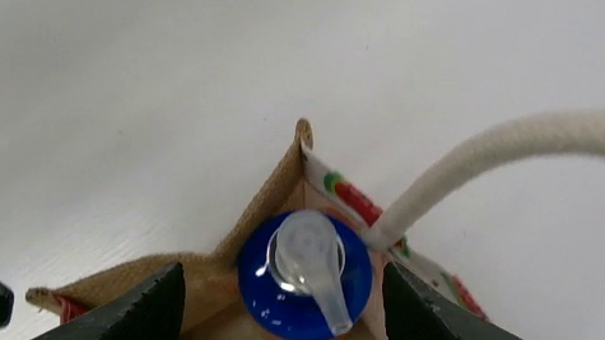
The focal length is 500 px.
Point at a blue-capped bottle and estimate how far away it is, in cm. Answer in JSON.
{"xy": [307, 278], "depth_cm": 15.9}
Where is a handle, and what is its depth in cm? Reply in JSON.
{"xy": [524, 144], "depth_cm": 11.6}
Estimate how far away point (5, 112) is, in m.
0.39
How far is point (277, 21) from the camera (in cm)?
41.8
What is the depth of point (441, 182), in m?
0.14
